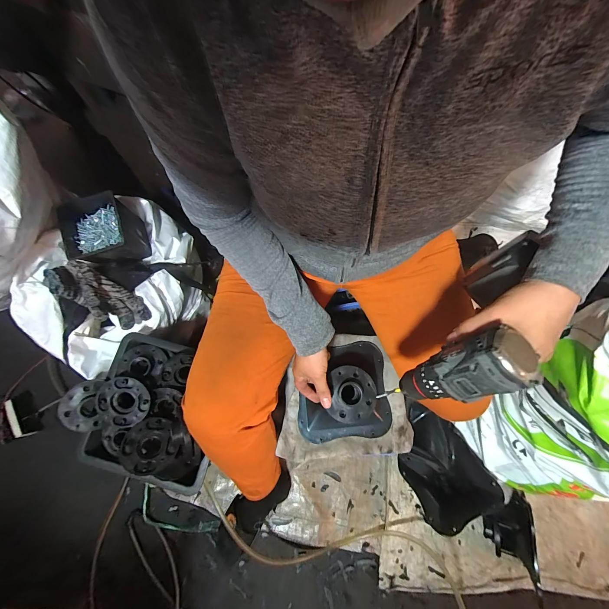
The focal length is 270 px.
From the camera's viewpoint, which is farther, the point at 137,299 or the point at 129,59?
the point at 137,299

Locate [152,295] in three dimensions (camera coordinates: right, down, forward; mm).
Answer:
(-360, -22, 635)

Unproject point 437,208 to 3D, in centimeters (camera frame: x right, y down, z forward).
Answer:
(11.7, -8.5, 23.8)

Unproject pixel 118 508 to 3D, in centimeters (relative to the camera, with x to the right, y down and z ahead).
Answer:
(-48.4, 53.0, 69.9)

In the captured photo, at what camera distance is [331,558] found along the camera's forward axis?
0.674m

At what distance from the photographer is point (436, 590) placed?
656mm

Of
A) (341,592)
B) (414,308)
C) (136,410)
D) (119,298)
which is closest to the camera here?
(414,308)

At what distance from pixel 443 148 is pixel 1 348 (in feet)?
4.161

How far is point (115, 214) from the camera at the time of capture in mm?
612

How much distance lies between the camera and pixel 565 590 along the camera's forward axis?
67.2 cm

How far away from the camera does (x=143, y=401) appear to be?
520 millimetres

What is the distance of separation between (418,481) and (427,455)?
0.068 meters

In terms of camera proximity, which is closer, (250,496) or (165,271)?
(250,496)

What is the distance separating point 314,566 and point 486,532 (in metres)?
0.434

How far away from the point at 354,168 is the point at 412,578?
0.935 meters

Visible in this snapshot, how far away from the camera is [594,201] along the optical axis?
26.1cm

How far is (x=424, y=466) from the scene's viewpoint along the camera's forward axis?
0.706 m

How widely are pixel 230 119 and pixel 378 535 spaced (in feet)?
2.988

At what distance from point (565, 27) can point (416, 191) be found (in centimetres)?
10.3

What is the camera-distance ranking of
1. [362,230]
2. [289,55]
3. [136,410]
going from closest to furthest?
[289,55]
[362,230]
[136,410]

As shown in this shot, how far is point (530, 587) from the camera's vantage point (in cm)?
66.3

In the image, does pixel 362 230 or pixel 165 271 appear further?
pixel 165 271

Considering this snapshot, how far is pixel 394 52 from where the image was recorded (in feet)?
0.493
